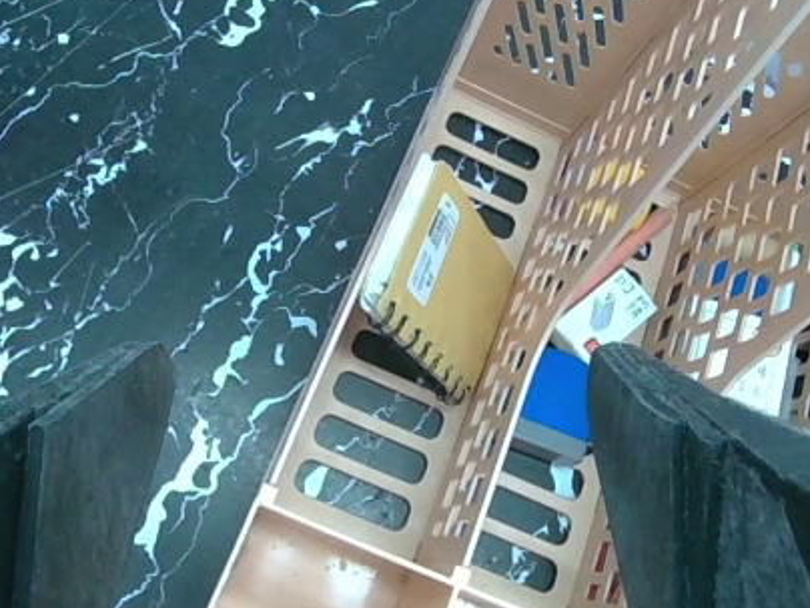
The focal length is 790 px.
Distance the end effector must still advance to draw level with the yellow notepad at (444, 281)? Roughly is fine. around 14 centimetres
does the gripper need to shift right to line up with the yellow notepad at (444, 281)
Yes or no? yes
